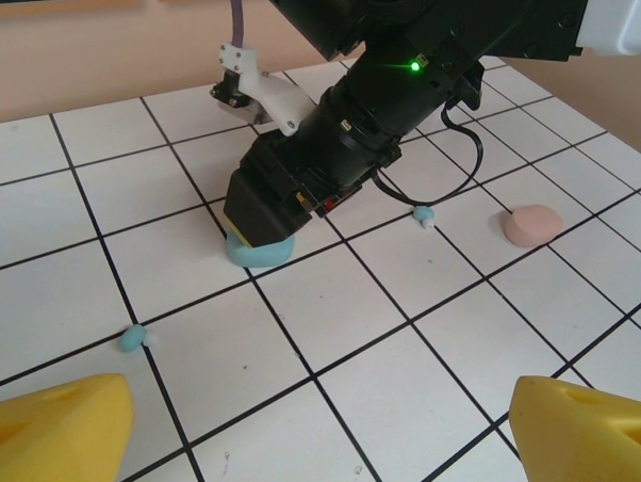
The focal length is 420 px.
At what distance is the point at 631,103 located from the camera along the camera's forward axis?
646mm

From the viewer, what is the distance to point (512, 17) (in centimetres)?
18.2

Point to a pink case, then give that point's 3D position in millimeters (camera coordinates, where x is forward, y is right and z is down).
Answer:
(532,225), at (435, 219, -16)

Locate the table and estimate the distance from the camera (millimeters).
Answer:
(403, 336), 354 millimeters

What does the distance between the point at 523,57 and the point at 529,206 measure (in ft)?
0.951

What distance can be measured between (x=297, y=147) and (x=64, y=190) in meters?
0.254

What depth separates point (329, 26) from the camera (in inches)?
9.34

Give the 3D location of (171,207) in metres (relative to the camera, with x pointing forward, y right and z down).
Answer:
(0.405, -0.144, -0.032)

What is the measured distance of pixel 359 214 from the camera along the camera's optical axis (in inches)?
17.25

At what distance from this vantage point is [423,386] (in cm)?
32.8

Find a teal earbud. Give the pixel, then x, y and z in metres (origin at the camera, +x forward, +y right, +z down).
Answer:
(133, 338), at (0.305, -0.137, 0.071)

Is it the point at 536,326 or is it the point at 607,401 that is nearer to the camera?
the point at 607,401

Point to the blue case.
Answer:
[259, 251]

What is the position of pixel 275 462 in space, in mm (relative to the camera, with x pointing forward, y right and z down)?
(278, -30, 147)

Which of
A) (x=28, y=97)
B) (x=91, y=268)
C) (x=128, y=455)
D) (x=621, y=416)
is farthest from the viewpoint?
(x=28, y=97)

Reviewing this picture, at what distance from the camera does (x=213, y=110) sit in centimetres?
51.3

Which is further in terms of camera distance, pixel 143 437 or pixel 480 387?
pixel 480 387

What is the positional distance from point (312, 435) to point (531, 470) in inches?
9.26

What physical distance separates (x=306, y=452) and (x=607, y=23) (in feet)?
0.952

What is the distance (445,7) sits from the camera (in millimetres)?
195

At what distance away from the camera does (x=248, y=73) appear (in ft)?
0.957
